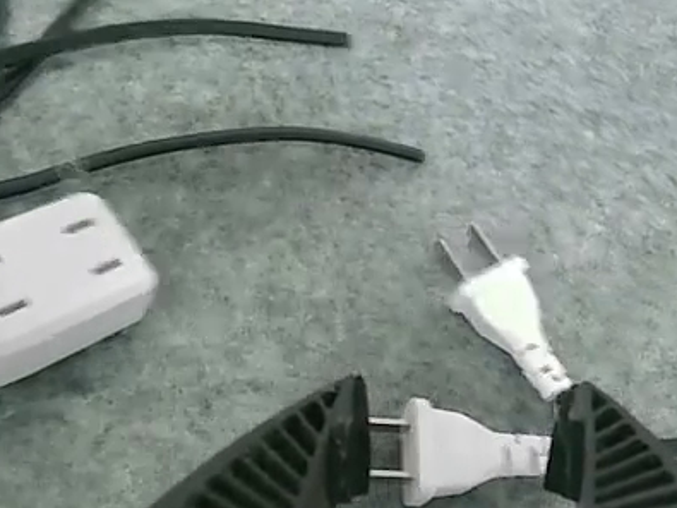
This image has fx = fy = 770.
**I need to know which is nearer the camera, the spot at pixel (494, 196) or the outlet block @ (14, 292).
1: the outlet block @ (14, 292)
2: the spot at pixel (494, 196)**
1

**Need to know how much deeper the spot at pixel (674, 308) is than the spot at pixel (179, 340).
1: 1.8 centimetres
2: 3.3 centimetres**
2

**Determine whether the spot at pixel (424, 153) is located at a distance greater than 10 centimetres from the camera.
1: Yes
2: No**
1

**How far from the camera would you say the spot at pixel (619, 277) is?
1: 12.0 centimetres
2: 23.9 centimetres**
2

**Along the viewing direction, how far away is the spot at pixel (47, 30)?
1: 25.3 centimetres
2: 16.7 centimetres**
1

